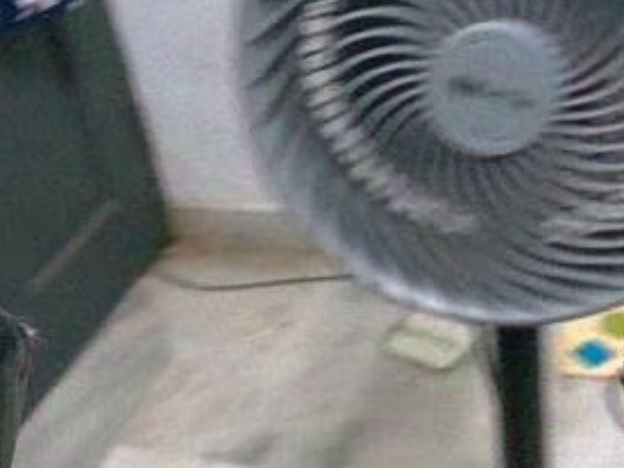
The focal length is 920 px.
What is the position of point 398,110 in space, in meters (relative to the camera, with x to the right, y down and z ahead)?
(0.042, -0.060, 0.466)

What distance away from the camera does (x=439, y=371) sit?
1225mm

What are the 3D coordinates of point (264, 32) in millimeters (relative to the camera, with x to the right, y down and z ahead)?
(-24, -97, 462)

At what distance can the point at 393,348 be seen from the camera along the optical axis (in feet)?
4.18

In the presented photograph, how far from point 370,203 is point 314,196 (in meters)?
0.03

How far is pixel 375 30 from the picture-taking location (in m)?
0.45

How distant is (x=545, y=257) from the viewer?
18.48 inches

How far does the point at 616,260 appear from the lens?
1.498ft

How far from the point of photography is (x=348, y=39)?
0.46 meters

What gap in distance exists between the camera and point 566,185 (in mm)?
453

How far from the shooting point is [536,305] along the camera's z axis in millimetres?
476

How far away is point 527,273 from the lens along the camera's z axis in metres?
0.48

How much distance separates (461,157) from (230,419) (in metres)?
0.82

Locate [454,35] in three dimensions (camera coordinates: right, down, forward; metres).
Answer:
(0.063, -0.088, 0.430)
